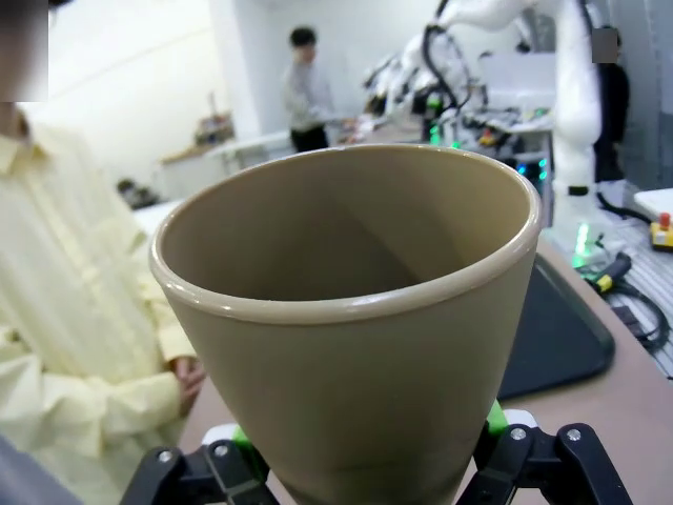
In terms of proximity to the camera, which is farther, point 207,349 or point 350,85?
point 350,85

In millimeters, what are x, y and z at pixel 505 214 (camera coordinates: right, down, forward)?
(42, -11, 90)

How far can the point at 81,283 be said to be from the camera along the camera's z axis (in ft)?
1.593

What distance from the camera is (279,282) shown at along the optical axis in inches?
4.90

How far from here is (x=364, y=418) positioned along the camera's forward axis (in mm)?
67

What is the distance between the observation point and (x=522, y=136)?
1.956 metres

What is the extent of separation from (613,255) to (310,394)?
973 millimetres

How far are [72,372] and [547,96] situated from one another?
2418 mm

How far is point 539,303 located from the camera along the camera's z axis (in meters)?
0.510

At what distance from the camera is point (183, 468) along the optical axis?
0.086 metres

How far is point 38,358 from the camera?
410 millimetres

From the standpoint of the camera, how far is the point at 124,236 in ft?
2.114

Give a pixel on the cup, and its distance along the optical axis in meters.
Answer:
(358,347), 0.058 meters

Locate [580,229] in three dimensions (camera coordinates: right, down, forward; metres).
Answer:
(0.597, -0.071, 0.805)

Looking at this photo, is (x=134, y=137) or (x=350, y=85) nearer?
(x=134, y=137)

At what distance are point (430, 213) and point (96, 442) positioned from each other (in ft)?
1.861

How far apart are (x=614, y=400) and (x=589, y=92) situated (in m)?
0.676

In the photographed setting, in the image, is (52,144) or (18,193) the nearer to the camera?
(18,193)
